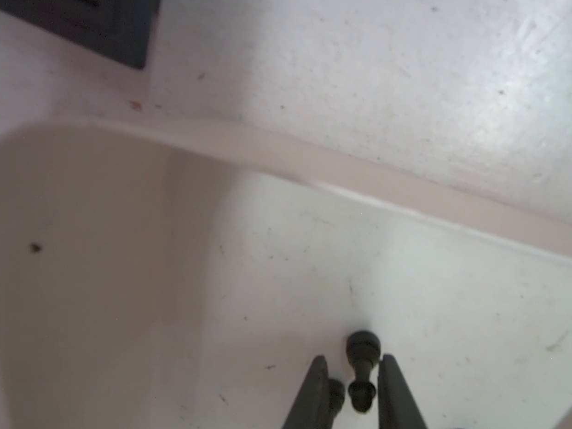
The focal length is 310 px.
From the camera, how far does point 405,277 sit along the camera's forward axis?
94mm

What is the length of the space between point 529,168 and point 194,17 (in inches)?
3.74

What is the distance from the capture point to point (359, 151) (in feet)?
0.274

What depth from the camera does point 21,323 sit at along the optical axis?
7.9cm

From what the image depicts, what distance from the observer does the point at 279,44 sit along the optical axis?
3.05 inches

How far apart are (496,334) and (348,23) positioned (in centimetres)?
10.2

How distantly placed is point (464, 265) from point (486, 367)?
4.3 centimetres

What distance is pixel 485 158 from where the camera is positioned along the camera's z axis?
0.249ft

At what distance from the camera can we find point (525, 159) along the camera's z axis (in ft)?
0.241

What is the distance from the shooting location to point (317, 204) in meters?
0.091

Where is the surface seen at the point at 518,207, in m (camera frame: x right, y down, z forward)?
(0.068, -0.002, 0.078)

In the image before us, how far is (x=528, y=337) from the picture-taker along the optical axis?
0.093 metres

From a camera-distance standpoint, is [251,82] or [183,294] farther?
[183,294]

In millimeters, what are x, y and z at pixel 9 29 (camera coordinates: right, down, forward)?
(-67, -43, 91)

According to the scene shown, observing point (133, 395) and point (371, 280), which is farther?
point (133, 395)

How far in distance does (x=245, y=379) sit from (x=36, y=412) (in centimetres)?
5.9

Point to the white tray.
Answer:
[383,178]
